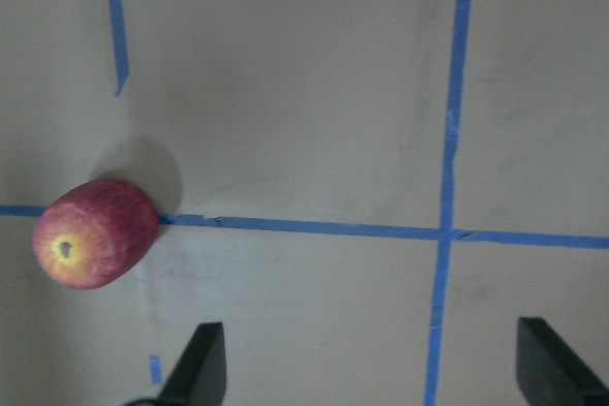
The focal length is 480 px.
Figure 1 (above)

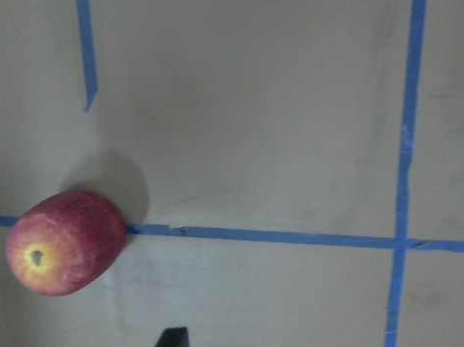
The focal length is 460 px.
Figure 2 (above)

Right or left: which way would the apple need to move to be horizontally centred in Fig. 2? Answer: Right
